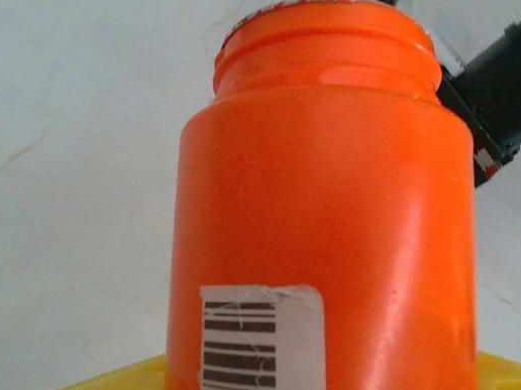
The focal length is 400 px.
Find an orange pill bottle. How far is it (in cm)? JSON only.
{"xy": [320, 248], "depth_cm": 5.4}
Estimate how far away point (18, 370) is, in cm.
20.7
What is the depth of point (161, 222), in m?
0.265
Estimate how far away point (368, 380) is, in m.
0.052
